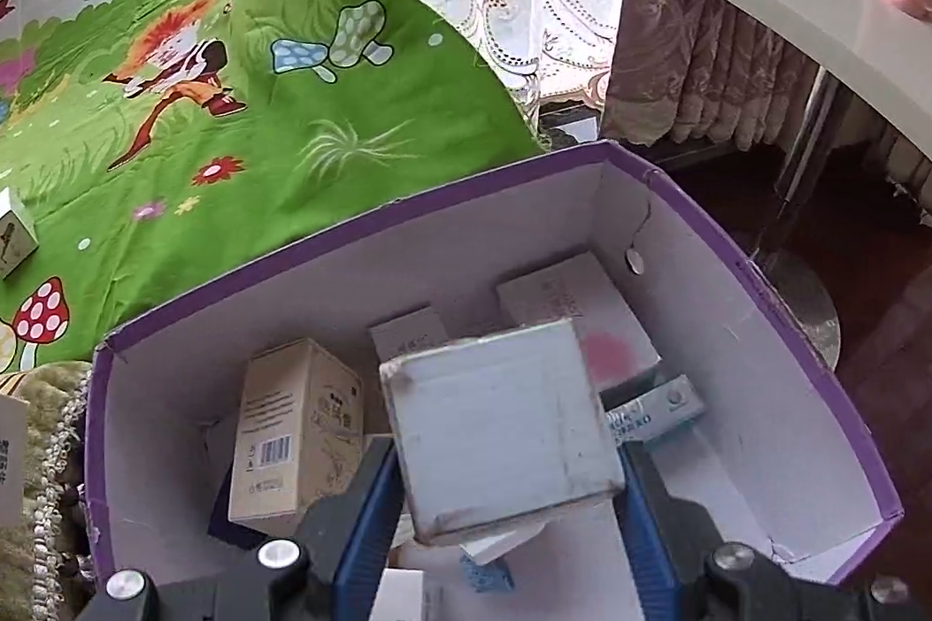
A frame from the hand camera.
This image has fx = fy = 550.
Measure the width of the plain white box @ column 504, row 439 from the image.
Answer: Around 4.4 cm, I'd say.
If you measured from the camera, would the purple-rimmed storage box @ column 779, row 459 or the plain white box @ column 504, row 439 be closer?
Answer: Should be the plain white box.
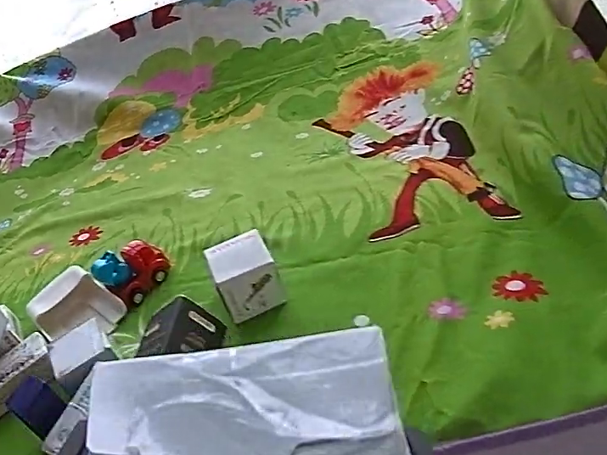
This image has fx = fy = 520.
Measure the width of the small white box @ column 240, row 265 from the image.
Answer: Around 4.1 cm, I'd say.
